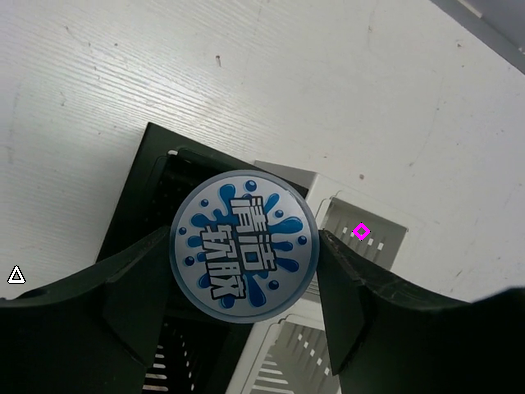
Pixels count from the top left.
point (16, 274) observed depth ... 0.278 m
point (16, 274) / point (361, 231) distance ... 0.306 m
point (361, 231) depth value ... 0.291 m
